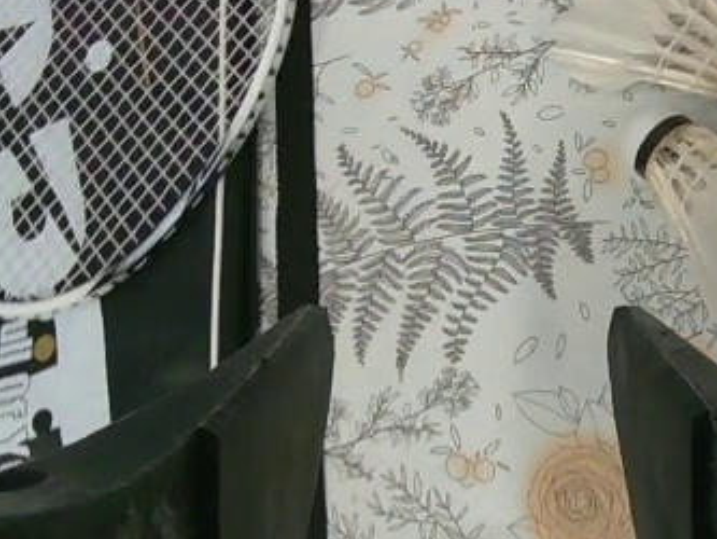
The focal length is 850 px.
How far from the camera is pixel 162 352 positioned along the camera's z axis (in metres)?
0.364

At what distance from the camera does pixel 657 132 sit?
271 mm

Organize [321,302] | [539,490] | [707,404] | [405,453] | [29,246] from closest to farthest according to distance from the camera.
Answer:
[707,404]
[539,490]
[405,453]
[321,302]
[29,246]

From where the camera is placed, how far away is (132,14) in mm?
404

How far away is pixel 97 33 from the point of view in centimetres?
41.4

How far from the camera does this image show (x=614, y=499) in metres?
0.285

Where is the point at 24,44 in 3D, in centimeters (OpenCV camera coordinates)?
(-16.4, -11.2, 43.7)

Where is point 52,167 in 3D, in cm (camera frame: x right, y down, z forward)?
(-14.2, -4.9, 41.5)

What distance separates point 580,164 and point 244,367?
0.223m

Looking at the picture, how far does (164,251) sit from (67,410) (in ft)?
0.254

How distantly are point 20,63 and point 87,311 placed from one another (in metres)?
0.138

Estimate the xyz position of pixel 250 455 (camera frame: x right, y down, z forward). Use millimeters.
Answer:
(-13, 22, 105)

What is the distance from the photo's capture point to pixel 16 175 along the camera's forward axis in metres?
0.424

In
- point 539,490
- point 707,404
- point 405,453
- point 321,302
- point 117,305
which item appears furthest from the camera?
point 117,305

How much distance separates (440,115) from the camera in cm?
34.0

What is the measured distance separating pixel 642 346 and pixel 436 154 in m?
0.225

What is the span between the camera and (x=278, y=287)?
1.173 ft

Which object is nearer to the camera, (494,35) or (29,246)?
(494,35)

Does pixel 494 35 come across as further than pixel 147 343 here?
No

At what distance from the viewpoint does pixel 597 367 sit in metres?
0.294

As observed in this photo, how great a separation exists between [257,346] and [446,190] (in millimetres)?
217

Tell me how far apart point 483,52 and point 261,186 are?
11.1cm

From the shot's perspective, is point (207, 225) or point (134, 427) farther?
point (207, 225)
